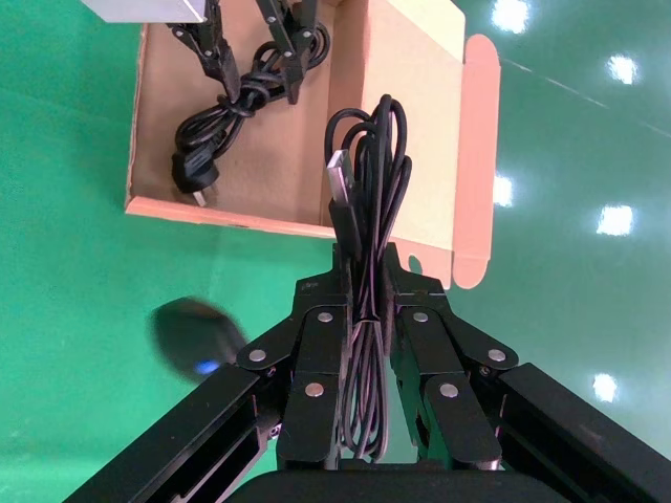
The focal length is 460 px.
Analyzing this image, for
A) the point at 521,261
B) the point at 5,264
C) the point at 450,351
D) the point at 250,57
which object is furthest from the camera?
the point at 521,261

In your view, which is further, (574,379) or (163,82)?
(574,379)

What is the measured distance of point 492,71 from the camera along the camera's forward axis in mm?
550

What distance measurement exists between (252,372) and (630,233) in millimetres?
748

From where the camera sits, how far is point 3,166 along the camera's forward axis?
1.062 ft

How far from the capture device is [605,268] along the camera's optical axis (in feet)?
2.130

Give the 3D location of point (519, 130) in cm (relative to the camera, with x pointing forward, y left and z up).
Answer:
(57.6, -23.2, 15.3)

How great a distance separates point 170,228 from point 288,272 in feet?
0.363

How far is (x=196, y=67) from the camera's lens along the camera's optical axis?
0.388m

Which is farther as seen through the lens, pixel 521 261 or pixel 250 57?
pixel 521 261

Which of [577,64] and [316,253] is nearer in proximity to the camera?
[316,253]

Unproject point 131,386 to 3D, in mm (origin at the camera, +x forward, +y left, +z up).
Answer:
(356, 159, -105)

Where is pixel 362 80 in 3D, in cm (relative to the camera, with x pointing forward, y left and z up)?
(41.1, -2.4, 15.4)

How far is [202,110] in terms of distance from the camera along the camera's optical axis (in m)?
0.389

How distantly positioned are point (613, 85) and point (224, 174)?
0.611 metres

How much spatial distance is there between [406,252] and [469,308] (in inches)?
4.38

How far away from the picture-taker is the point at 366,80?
1.352ft

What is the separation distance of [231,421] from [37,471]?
32.9 cm

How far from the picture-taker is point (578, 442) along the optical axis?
0.079 m

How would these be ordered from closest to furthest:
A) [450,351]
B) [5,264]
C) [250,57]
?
[450,351] → [5,264] → [250,57]

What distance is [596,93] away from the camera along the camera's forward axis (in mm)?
656

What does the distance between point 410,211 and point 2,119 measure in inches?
14.09

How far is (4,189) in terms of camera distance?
323 mm
